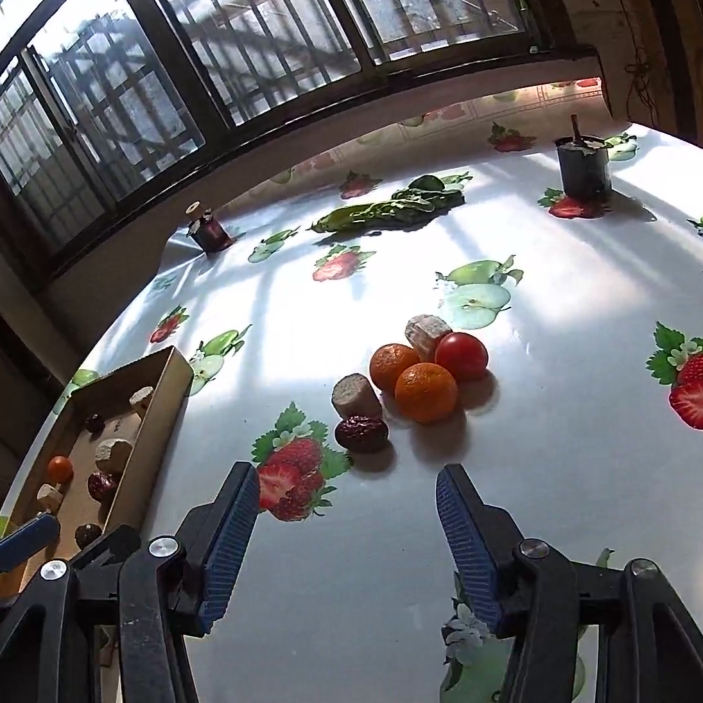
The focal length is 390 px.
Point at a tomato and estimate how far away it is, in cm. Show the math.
Location: (460, 354)
Edges: (441, 338), (485, 373)
Span in pixels = sqrt((485 - 441)^2 + (373 - 338)^2) = 56 px
Real span: about 3.4 cm
Distance from the camera = focal length * real span / span in pixels = 390 * 3.4 / 56 = 23.7 cm
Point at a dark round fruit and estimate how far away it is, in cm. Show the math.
Location: (357, 433)
Edges: (334, 433), (388, 433)
Span in pixels = 388 - 334 = 54 px
Real span: about 3.2 cm
Distance from the camera = focal length * real span / span in pixels = 390 * 3.2 / 54 = 23.1 cm
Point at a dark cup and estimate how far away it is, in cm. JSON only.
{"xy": [581, 163], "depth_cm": 30.5}
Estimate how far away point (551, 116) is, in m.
0.481
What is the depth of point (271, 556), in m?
0.203
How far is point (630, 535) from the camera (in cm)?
13.2
